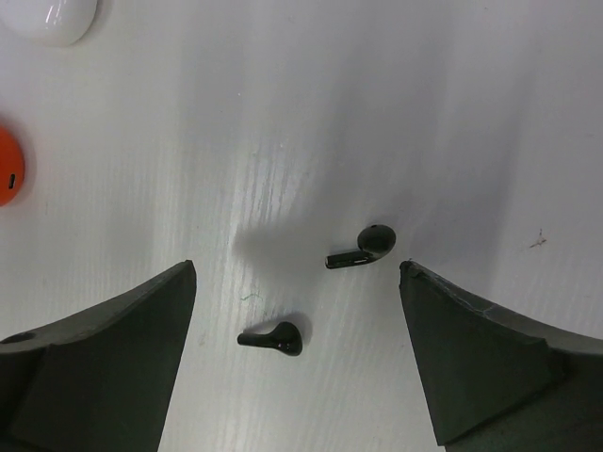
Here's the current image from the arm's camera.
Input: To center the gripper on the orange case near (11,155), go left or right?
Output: left
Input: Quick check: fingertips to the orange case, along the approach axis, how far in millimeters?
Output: approx. 64mm
